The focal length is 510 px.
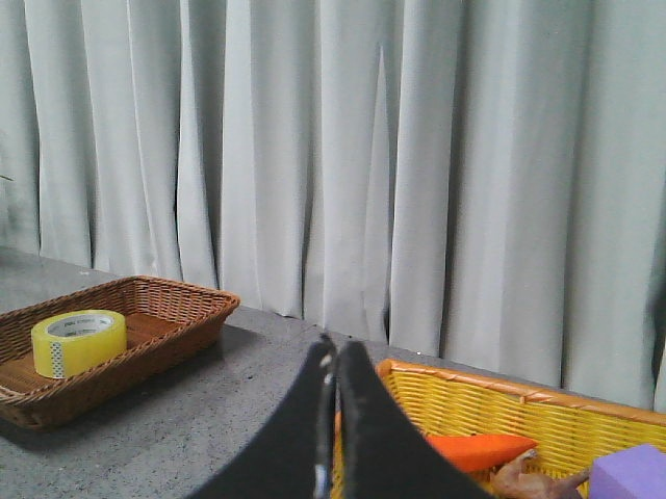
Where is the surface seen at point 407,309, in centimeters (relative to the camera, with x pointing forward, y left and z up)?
(74.3, -10.2, -10.3)

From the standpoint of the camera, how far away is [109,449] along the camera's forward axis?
522 mm

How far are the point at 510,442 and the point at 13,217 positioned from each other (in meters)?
1.180

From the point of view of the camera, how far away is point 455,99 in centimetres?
68.5

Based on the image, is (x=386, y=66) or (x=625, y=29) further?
(x=386, y=66)

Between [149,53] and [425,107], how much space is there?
50.1cm

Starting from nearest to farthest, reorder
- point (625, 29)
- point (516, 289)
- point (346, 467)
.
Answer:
1. point (346, 467)
2. point (625, 29)
3. point (516, 289)

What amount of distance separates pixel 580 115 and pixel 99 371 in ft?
2.046

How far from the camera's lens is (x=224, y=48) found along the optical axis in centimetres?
84.3

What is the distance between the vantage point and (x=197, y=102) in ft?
2.820

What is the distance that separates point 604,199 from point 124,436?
0.608 meters

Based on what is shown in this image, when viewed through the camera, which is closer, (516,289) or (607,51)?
(607,51)

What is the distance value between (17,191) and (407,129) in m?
0.947

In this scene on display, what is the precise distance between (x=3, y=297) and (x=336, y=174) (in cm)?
65.0

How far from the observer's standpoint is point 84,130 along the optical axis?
1.053m

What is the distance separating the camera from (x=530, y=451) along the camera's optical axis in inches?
18.87

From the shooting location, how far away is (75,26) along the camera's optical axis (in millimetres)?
1003

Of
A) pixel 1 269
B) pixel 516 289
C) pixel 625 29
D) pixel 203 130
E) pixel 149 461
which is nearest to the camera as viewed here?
pixel 149 461

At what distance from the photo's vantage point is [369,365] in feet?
0.322

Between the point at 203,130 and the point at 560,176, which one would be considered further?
the point at 203,130

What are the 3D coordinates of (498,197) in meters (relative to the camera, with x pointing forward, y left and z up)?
(0.658, -0.209, 0.054)

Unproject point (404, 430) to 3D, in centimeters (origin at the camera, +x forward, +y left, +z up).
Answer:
(7.7, -1.0, -2.9)

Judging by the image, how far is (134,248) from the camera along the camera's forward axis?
1.009 meters
